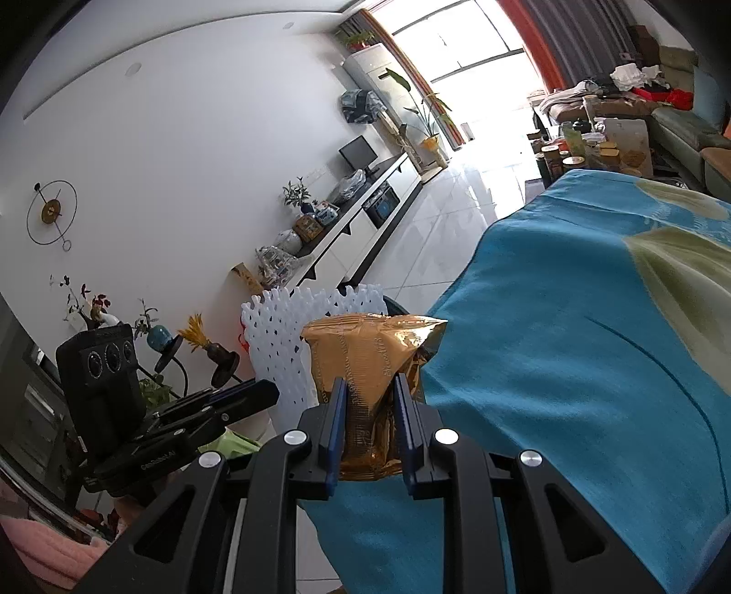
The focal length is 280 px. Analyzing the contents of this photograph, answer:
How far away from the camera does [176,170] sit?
4.268 feet

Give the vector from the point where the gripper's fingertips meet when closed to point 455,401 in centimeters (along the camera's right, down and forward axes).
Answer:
(5.0, 1.3, 2.4)

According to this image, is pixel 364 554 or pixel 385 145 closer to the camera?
pixel 364 554

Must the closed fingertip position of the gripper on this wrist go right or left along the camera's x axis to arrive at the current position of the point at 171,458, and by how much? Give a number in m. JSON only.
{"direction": "left", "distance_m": 0.112}

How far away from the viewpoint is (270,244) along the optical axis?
5.894ft

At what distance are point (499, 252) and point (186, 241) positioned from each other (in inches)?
68.19

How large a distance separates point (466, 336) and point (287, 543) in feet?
0.56

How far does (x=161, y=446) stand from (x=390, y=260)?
188.9 centimetres

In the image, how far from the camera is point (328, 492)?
2.69 inches

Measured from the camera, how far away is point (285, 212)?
188.6 cm

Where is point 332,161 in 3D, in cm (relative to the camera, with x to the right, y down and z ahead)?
(-31.0, -137.5, 220.0)

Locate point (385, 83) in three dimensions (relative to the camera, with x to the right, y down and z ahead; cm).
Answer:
(19.1, -253.3, 226.3)

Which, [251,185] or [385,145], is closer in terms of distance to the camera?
[251,185]

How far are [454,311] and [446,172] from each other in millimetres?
2908

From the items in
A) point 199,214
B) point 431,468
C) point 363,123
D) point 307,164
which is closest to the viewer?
point 431,468

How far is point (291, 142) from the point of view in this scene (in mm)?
1901

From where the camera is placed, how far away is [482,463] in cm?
6.7

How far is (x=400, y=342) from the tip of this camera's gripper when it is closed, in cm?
3.1

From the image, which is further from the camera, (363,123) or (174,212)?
(363,123)

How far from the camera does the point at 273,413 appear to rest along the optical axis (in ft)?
0.62

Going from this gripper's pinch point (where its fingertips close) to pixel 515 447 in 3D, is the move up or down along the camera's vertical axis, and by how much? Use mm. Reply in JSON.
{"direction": "down", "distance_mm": 29}

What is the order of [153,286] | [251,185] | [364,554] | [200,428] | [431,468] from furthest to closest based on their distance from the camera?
[251,185], [153,286], [200,428], [364,554], [431,468]

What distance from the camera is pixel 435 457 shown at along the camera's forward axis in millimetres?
76

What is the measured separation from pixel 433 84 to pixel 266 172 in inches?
100.12

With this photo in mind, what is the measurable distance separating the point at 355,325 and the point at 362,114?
3028 mm

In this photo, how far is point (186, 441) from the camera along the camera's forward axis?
0.13 metres

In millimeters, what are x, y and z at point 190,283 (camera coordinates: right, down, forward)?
(-1052, -198, 1416)
